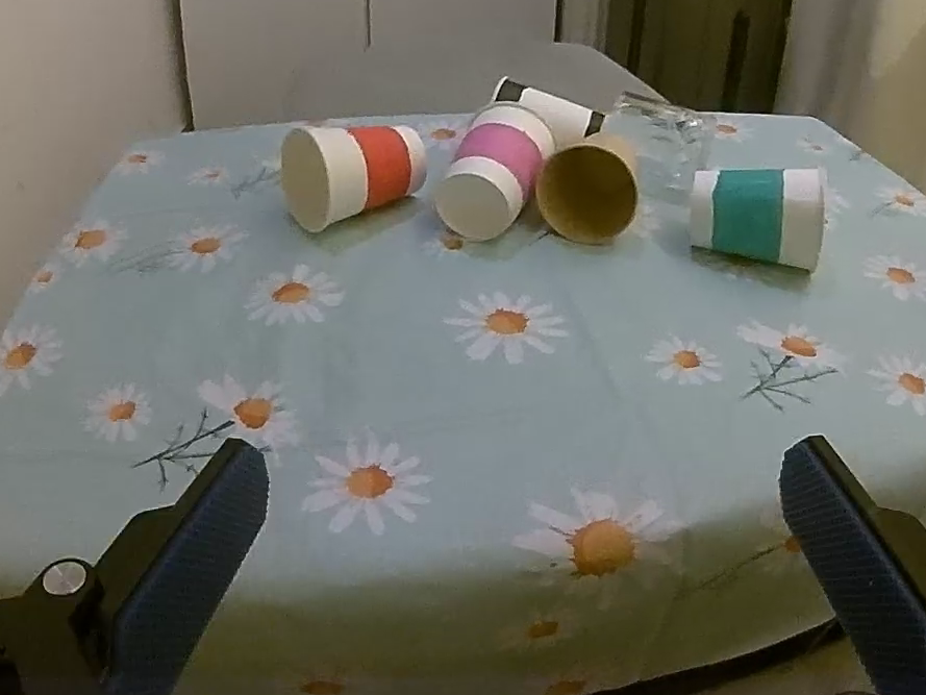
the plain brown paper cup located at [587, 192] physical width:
71 millimeters
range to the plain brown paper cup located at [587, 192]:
450 millimeters
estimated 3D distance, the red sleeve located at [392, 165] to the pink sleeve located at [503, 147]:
81 millimeters
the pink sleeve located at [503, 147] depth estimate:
439 millimeters
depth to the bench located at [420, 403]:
310 millimeters
